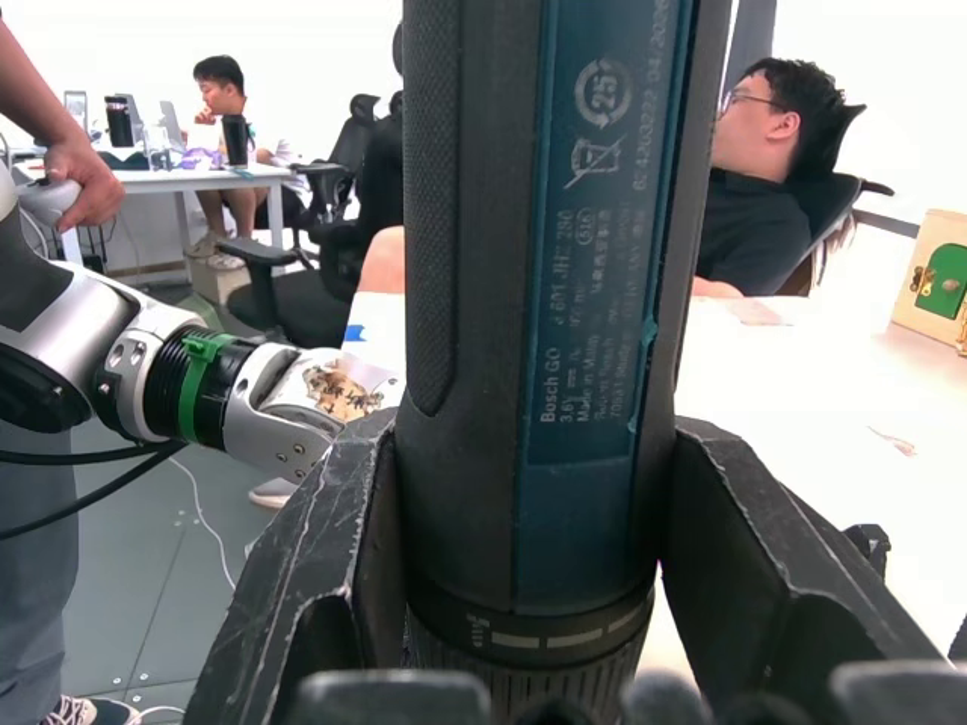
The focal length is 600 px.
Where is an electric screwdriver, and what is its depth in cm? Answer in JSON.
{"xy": [559, 120], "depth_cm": 5.8}
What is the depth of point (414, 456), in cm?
7.5
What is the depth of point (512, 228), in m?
0.061
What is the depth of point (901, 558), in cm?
31.1
